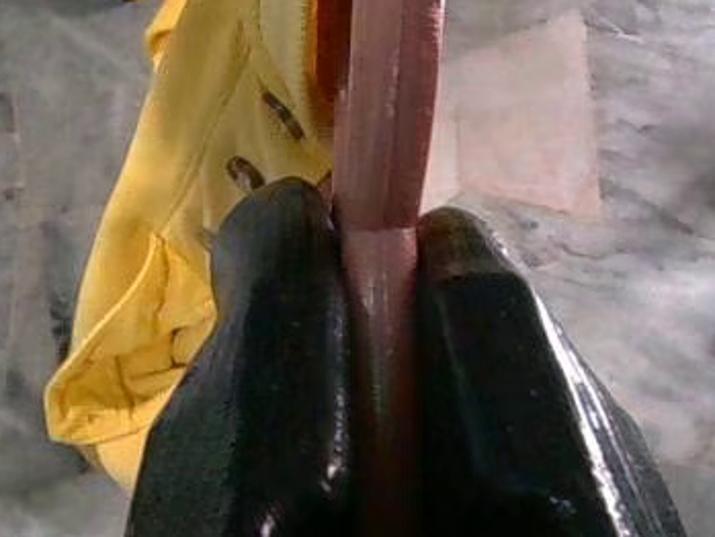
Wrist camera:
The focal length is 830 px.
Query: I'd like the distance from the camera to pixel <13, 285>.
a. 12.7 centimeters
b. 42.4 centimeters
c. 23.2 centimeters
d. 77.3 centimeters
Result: d. 77.3 centimeters
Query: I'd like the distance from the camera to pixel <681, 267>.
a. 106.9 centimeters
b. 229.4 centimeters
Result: a. 106.9 centimeters
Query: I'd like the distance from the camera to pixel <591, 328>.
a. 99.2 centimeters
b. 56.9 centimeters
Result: a. 99.2 centimeters
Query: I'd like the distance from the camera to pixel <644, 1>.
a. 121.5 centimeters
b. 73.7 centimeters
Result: a. 121.5 centimeters
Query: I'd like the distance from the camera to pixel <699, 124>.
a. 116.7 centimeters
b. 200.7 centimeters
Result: a. 116.7 centimeters
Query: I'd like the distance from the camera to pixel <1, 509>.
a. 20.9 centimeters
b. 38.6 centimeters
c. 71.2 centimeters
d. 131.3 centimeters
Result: c. 71.2 centimeters
